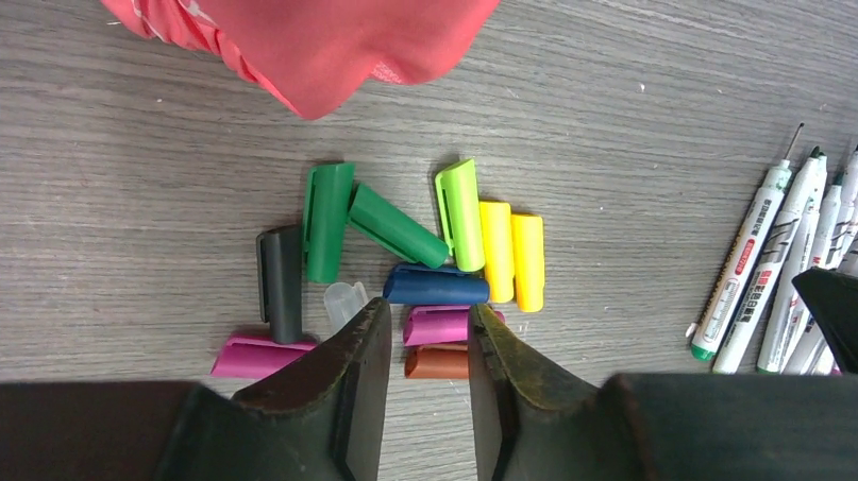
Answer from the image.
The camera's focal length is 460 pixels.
The white pen at pixel x=771, y=193 — depth, in cm? Answer in JSON.
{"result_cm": 22.4}
whats the distance to the green cap at pixel x=376, y=218 from the gripper fingers
(in cm) Answer in JSON.
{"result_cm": 3.7}
Are the gripper fingertips closer than 4 centimeters to the purple cap at pixel x=436, y=323? Answer in JSON.
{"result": true}
can u tell if the white pen at pixel x=771, y=193 is left or right of gripper
Answer in JSON.
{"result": "right"}
